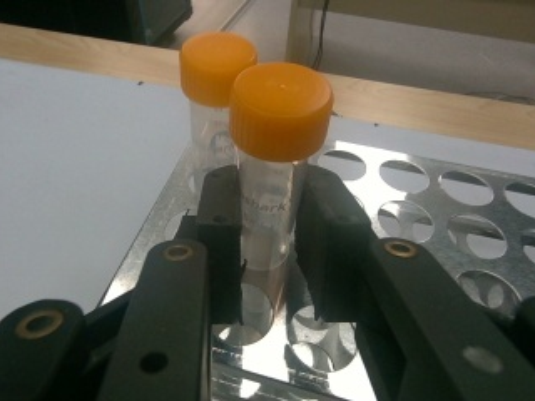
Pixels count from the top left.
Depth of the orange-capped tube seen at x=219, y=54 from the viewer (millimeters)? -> Somewhere near 93 mm.
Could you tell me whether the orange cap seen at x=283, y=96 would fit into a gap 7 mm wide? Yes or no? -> No.
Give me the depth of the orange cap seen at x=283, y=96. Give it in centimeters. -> Maybe 6.3 cm.
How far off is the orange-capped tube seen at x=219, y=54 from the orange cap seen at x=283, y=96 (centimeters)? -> Estimated: 3.9 cm.
